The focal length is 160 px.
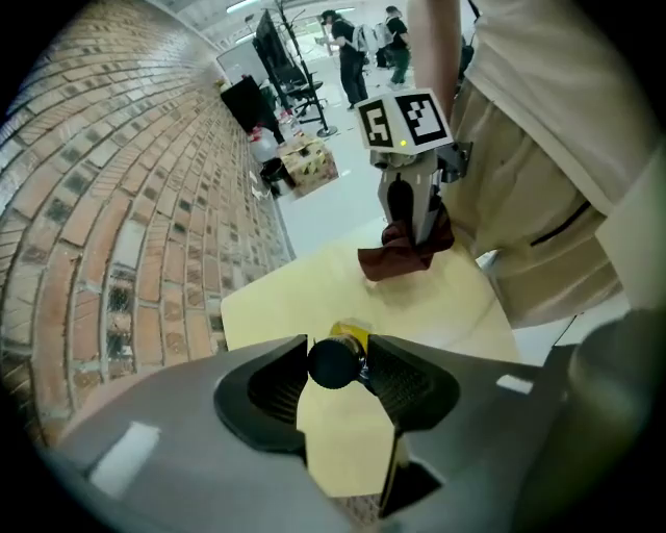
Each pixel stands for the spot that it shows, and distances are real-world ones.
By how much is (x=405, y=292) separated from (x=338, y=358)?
228 mm

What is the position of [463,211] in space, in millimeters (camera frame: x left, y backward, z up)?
(-247, -245, 96)

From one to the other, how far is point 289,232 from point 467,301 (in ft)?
4.272

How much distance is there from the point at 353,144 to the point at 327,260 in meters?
1.863

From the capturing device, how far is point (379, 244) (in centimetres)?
32.3

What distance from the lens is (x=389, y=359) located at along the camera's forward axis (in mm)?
69

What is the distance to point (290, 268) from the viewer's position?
356 mm

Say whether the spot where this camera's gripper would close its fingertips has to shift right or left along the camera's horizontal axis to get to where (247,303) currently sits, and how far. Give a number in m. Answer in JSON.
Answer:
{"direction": "left", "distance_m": 0.229}

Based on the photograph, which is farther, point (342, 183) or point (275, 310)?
point (342, 183)

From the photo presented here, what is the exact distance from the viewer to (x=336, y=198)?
1.340 metres

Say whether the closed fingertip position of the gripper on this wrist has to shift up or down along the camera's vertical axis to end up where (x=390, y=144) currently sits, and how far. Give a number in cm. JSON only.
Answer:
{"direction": "up", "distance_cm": 17.5}

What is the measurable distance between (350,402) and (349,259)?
0.286 m

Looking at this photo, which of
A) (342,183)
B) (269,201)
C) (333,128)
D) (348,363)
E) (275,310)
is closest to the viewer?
(348,363)

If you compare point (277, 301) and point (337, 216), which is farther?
point (337, 216)

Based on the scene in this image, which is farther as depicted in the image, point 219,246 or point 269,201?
point 269,201

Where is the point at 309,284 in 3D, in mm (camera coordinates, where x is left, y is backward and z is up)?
(55, -332, -50)

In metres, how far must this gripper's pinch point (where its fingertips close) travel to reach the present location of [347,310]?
0.192

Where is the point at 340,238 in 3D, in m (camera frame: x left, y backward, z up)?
(-0.012, -0.348, 0.051)

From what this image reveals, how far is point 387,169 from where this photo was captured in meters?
0.202

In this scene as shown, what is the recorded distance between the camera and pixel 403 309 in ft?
0.896

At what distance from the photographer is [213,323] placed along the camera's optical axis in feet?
1.093

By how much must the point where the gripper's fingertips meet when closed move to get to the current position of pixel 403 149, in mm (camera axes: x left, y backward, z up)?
(-57, -15, 162)

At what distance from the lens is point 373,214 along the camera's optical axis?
1.216 metres

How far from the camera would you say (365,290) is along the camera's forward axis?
0.984 feet

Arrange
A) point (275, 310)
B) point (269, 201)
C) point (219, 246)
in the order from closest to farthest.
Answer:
1. point (275, 310)
2. point (219, 246)
3. point (269, 201)

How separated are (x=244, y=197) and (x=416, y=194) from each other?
972mm

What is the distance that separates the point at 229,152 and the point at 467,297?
4.687 feet
